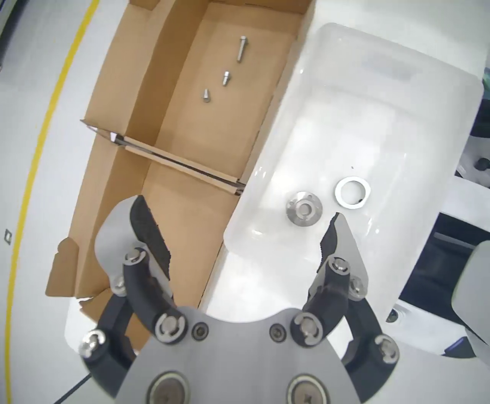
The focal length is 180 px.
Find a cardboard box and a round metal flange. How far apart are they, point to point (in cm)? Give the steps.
Cardboard box: at (170, 49), depth ≈ 30.7 cm
Round metal flange: at (303, 208), depth ≈ 28.2 cm
Gap in the image plane ≈ 35.5 cm
Depth gap = 30.7 − 28.2 = 2.5 cm
Straight-line distance = √(gap in the image plane² + depth gap²) = √(35.5² + 2.5²) = 35.6 cm
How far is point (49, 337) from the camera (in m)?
1.398
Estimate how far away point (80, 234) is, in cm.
48.7
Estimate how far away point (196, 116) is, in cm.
33.7
